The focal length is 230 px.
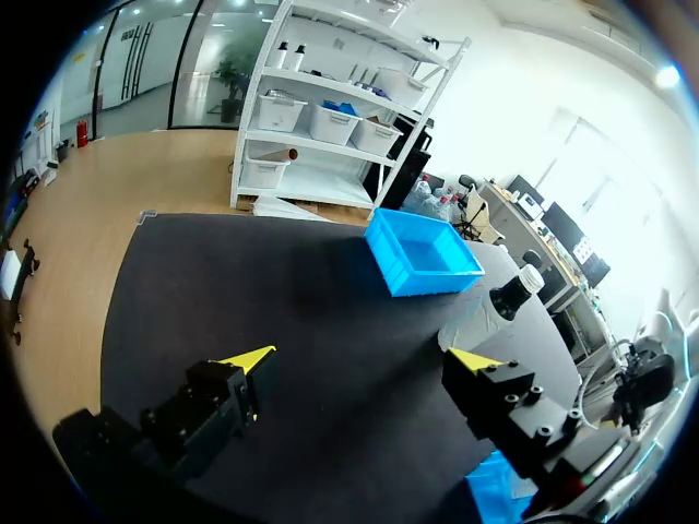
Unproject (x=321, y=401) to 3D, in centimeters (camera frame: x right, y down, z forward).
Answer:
(-4.5, 16.1, 23.9)

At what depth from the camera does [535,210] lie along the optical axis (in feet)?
7.015

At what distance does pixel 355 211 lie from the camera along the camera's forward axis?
1.952 metres

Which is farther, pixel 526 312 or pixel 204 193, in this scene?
pixel 204 193

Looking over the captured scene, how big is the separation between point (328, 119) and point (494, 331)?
4.502 ft

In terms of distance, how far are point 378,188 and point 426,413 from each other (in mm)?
1840

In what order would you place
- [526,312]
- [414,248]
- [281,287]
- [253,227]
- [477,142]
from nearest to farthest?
1. [281,287]
2. [253,227]
3. [414,248]
4. [526,312]
5. [477,142]

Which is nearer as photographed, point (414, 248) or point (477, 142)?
point (414, 248)

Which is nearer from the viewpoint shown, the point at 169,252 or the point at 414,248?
the point at 169,252

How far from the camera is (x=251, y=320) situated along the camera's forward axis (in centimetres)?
27.1

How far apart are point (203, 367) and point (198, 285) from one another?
0.842 feet

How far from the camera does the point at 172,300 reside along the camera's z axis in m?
0.229

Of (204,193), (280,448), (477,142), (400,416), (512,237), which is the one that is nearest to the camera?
(280,448)

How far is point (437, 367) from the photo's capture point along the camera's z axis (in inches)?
13.23

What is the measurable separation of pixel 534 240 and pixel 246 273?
2.760 m

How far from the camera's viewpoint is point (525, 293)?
0.845 ft

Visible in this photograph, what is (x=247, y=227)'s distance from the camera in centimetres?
37.3

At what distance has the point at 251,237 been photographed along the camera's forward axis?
14.34 inches

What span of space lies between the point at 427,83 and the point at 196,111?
253.5 cm

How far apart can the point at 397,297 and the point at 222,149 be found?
8.135 feet

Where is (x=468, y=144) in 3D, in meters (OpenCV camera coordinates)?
(1.180, -1.328, 2.055)

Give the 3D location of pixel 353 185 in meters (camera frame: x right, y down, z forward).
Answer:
(-0.056, -0.715, 1.938)

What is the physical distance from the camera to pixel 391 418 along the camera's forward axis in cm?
25.2
